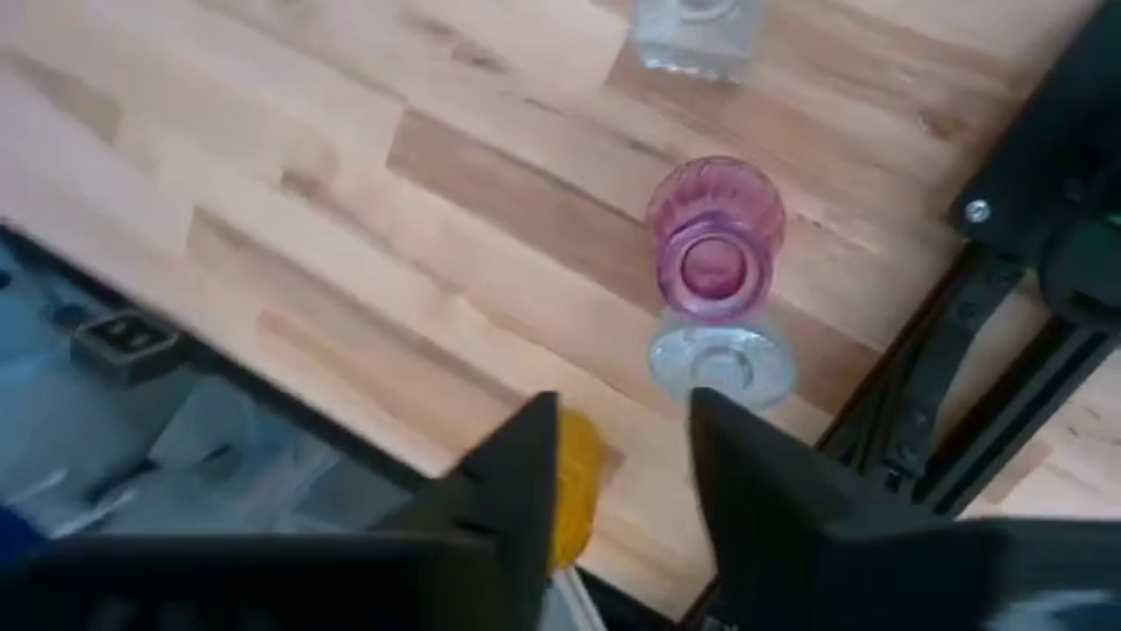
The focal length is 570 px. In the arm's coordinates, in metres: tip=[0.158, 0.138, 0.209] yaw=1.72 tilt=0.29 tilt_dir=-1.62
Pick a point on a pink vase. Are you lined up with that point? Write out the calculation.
Pink vase: at (719, 226)
Going straight down, the gripper lands at: (681, 284)
Gap right in the picture ≈ 0.012 m
Gap up in the picture ≈ 0.020 m
Picture right, in the arm's axes = (cos(yaw), sin(yaw)) = (cos(1.72), sin(1.72)) = (-0.149, 0.989)
Picture up, in the arm's axes = (-sin(yaw), cos(yaw)) = (-0.989, -0.149)
Move = gap right * picture right + gap up * picture up = 0.012 * (-0.149, 0.989) + 0.020 * (-0.989, -0.149) = (-0.022, 0.009) m
New position = tip + move = (0.158, 0.138) + (-0.022, 0.009) = (0.136, 0.147) m
Length of the move = sqrt((-0.022)^2 + 0.009^2) = 0.024 m
Lined up (within 0.02 m)? 0.024 >= 0.02, so no
